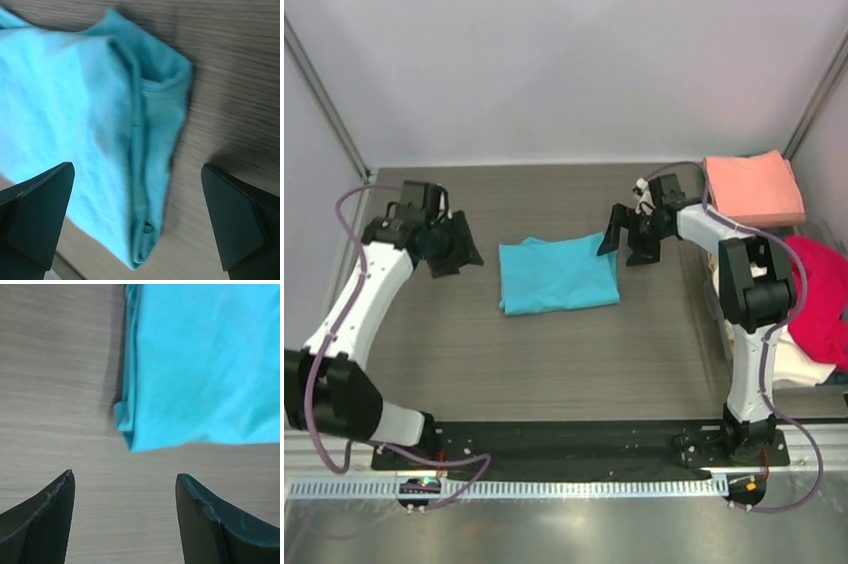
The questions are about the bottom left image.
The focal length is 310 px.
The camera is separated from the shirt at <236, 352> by 12.4 in.
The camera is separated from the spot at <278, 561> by 1.9 in.
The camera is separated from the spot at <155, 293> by 10.3 in.
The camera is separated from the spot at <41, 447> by 11.7 in.
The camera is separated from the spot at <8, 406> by 10.9 in.
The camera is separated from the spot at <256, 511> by 17.1 in.
